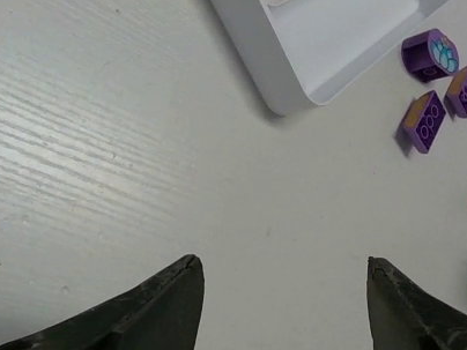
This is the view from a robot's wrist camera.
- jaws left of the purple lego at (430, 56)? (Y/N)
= Y
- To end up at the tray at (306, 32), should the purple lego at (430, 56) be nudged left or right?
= left
